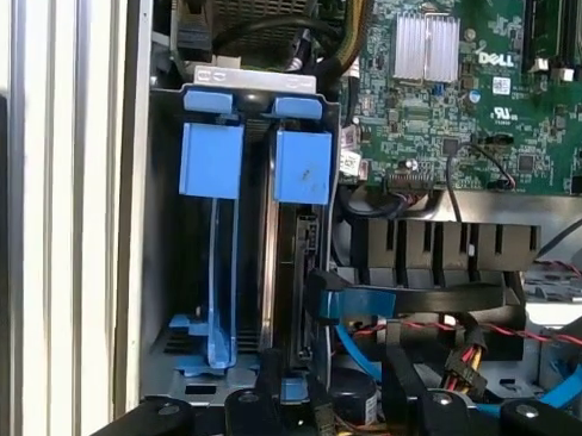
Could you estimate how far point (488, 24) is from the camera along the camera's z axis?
32.5 centimetres

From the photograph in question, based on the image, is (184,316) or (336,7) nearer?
(184,316)

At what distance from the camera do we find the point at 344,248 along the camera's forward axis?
1.048ft

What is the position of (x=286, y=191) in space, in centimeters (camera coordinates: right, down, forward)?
(-0.1, -1.0, 17.5)

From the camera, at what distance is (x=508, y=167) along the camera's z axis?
0.331 metres

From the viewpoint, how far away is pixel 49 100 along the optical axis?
12.49 inches

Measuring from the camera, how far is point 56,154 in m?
0.319

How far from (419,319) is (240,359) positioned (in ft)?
0.306

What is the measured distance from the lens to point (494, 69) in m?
0.327

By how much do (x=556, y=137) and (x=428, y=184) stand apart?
0.105 meters

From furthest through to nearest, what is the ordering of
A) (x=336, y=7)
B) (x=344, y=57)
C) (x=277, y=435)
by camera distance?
1. (x=336, y=7)
2. (x=344, y=57)
3. (x=277, y=435)

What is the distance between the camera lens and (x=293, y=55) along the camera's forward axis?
0.316 metres

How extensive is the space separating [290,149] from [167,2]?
7.8cm

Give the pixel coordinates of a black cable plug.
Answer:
(323,282)

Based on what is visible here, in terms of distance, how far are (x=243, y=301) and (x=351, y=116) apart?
119mm

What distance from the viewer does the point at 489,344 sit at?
0.805 ft

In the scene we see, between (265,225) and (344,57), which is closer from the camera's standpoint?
(265,225)

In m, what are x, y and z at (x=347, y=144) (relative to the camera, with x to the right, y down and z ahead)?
(0.030, -0.039, 0.252)
